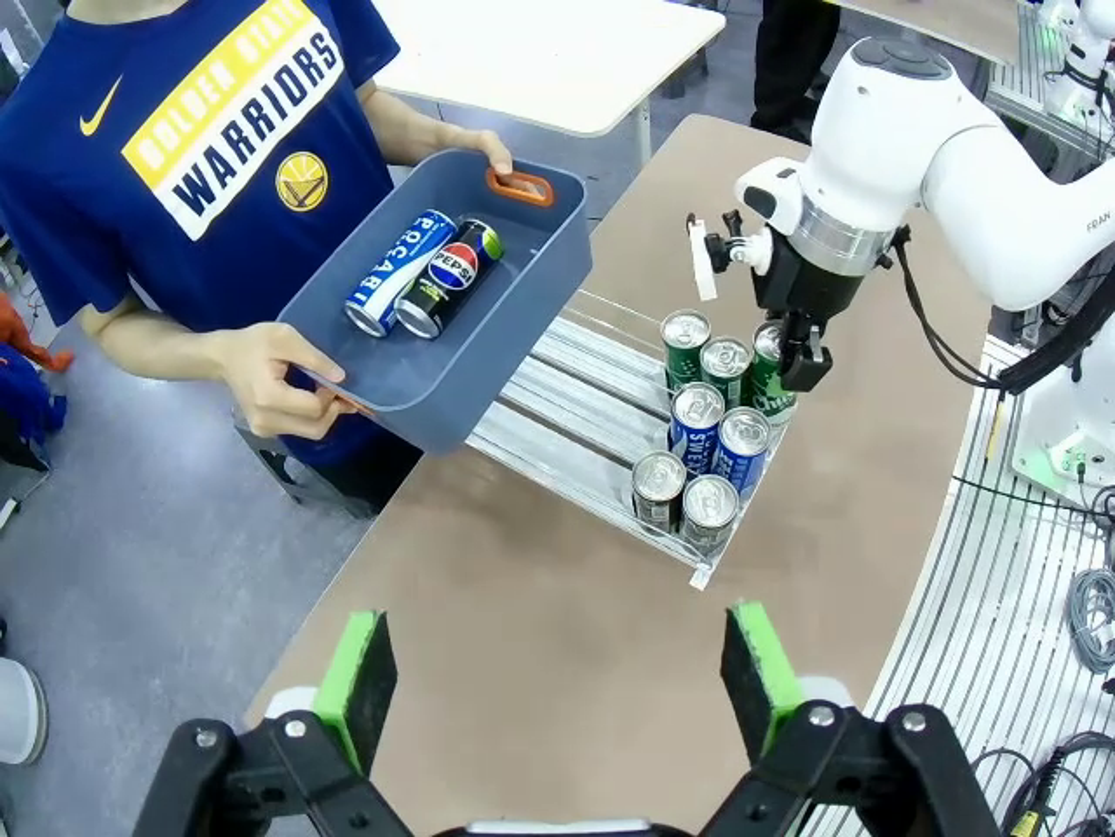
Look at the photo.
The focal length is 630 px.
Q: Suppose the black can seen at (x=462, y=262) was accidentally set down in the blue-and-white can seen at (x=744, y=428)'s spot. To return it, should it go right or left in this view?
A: left
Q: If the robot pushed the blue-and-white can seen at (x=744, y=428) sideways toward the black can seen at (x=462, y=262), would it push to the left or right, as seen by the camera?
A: left
